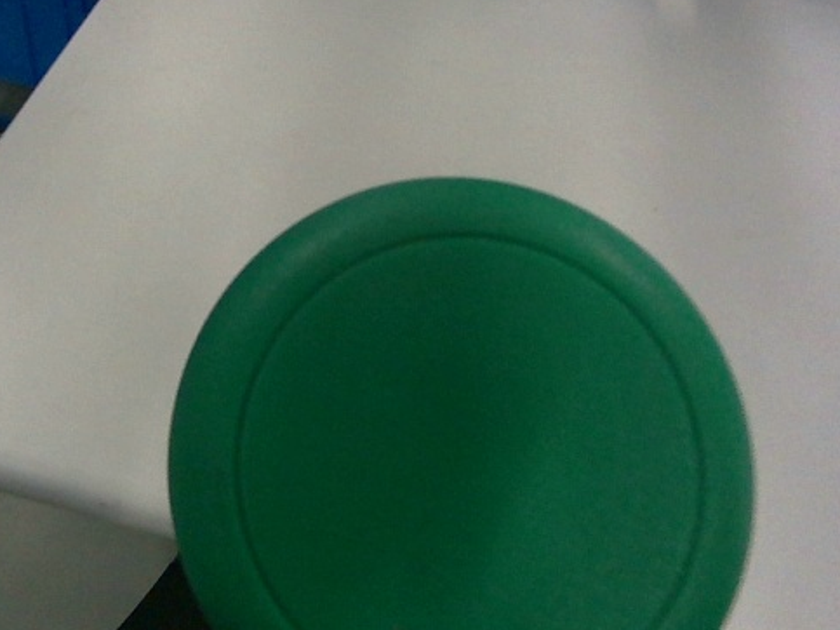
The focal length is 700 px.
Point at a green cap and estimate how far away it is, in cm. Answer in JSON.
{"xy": [461, 435], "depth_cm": 7.1}
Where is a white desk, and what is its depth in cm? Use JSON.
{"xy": [350, 61], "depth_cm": 40.2}
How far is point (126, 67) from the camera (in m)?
0.381
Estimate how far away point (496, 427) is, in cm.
7.1
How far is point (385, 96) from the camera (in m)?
0.387
